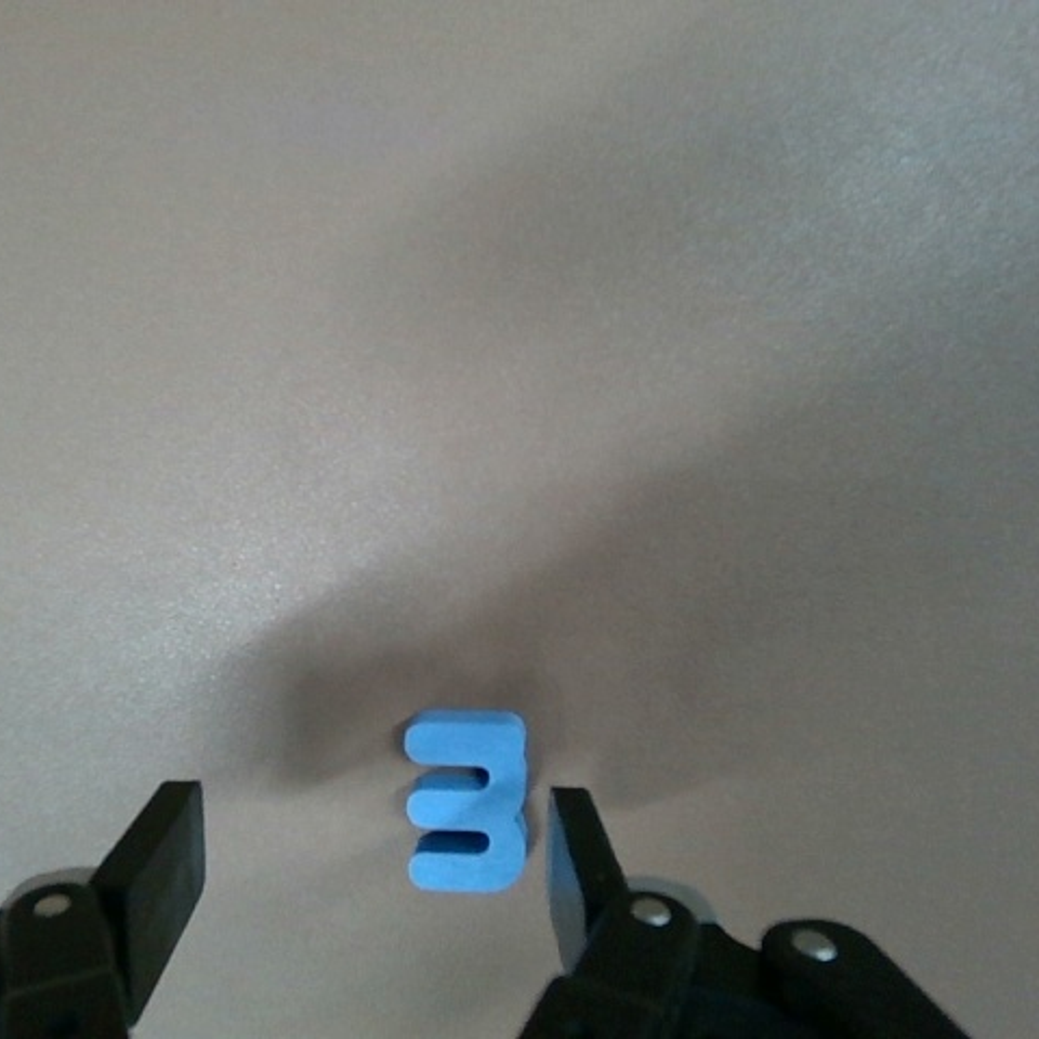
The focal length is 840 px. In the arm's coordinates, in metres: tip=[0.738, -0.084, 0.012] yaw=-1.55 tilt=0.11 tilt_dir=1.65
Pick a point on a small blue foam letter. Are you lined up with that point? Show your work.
Small blue foam letter: at (466, 801)
Where the gripper would land: (386, 811)
Gap right in the image ≈ 0.017 m
Gap up in the image ≈ 0.006 m
Image right, in the arm's axes = (cos(yaw), sin(yaw)) = (cos(-1.55), sin(-1.55)) = (0.021, -1.000)
Image up, in the arm's axes = (-sin(yaw), cos(yaw)) = (1.000, 0.021)
Move = gap right × image right + gap up × image up = 0.017 × (0.021, -1.000) + 0.006 × (1.000, 0.021) = (0.006, -0.017) m
Goal = tip + move = (0.738, -0.084) + (0.006, -0.017) = (0.744, -0.101) m
Distance to move = √(0.006² + (-0.017)²) = 0.018 m
Lined up (within 0.02 m)? 0.018 < 0.02, so yes
